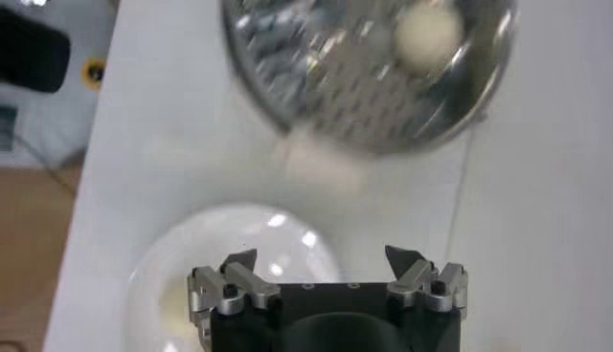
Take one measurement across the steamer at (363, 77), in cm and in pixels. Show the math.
Real size ≈ 26.2 cm
Endpoints: (240, 77), (501, 77)
Size in the image = 501 − 240 = 261 px
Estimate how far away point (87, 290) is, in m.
0.42
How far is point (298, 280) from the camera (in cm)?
48.7
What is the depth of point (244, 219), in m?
0.45
